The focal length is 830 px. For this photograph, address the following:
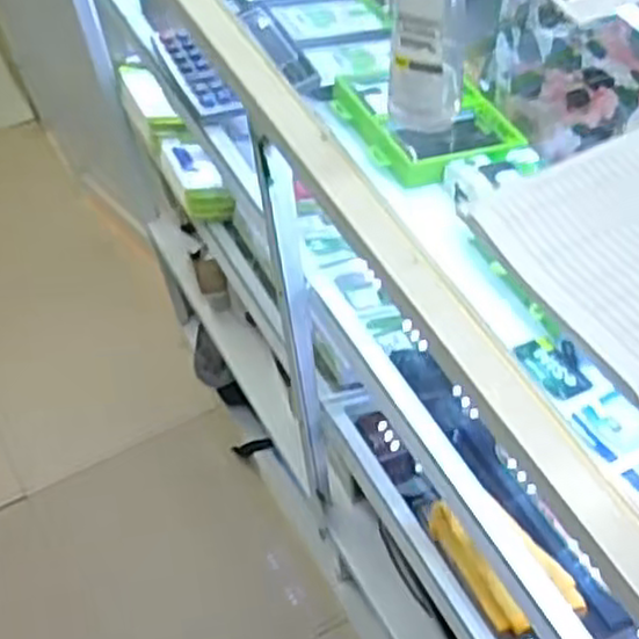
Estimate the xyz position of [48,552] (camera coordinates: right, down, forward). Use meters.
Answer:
(-0.558, 0.486, 1.688)

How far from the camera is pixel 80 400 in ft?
6.189

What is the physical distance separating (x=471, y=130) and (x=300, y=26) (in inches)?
13.02

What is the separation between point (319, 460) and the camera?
1154 millimetres

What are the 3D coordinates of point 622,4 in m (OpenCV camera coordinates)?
(0.284, -0.283, 0.825)

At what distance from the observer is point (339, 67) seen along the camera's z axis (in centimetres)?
119.3

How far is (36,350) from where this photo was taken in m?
2.009

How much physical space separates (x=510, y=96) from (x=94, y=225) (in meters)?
1.314

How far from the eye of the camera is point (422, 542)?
0.963 meters

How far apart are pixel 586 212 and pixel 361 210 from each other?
0.166m

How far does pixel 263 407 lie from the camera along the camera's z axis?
1.429 meters

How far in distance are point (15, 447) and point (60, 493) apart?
0.165 metres

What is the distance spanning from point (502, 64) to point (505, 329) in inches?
16.56

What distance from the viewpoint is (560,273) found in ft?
1.914

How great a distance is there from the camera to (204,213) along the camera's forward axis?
1.339 meters

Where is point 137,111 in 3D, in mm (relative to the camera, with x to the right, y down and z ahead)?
(-298, -329, 1514)

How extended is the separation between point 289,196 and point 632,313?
37.7cm

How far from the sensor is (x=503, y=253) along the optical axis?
60.1 centimetres
